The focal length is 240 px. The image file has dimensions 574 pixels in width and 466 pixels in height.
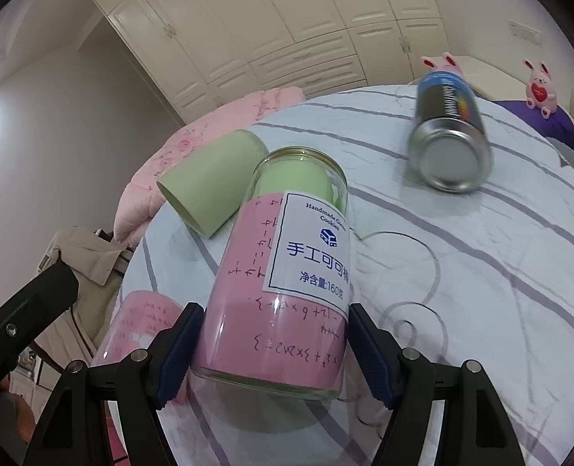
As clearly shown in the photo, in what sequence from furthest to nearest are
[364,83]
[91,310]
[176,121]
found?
1. [176,121]
2. [364,83]
3. [91,310]

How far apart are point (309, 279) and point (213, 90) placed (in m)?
2.097

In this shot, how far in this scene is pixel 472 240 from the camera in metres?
0.119

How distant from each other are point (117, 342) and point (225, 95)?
6.770 ft

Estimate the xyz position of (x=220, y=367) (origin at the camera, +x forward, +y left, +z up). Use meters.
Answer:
(0.073, 0.023, -0.047)

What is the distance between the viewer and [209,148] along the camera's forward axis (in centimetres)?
21.4

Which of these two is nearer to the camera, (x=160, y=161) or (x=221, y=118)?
(x=160, y=161)

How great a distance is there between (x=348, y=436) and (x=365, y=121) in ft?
0.970

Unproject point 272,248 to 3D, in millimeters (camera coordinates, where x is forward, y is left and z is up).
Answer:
(98, 6, -6)

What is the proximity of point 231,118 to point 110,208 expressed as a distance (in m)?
1.820

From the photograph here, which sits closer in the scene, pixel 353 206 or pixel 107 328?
pixel 353 206

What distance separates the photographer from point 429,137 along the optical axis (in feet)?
0.412

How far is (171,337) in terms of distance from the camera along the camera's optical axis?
7.6cm

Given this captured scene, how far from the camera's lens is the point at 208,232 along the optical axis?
0.215 meters

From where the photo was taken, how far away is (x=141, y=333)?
0.115 meters

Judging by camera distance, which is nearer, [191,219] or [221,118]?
[191,219]

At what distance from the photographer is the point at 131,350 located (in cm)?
10.4

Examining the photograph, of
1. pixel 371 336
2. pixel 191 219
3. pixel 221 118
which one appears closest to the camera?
pixel 371 336

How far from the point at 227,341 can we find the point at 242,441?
8.1cm

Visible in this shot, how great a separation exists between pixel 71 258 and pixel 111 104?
2659 millimetres

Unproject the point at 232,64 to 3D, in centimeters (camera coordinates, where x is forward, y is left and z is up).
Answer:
(151.6, 39.7, 132.7)

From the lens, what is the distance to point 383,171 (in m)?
0.190

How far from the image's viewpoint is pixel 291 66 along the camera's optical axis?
4.962 ft
